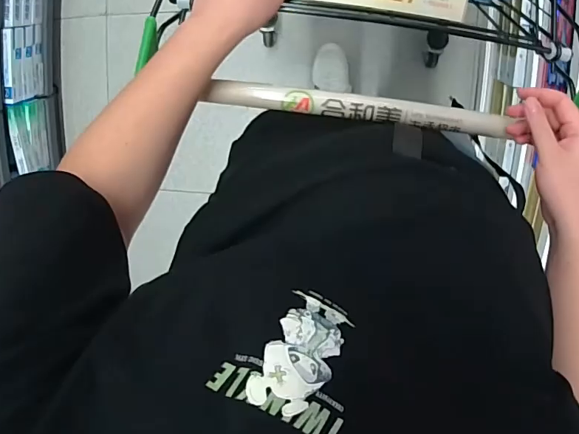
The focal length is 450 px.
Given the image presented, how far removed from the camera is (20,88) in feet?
4.028

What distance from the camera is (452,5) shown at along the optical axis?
1.603 ft

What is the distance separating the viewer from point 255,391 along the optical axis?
0.603ft

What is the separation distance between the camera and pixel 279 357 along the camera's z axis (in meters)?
0.199

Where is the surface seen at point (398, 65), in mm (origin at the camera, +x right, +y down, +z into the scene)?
(328, -454, 1284)

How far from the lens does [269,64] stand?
1.349m

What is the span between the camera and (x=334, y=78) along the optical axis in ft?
4.252

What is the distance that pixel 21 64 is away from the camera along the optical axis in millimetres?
1203

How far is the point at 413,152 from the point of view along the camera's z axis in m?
0.359

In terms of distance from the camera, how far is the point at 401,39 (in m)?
1.240

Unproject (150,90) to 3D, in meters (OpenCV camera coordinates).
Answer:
(-0.122, -0.107, 0.370)
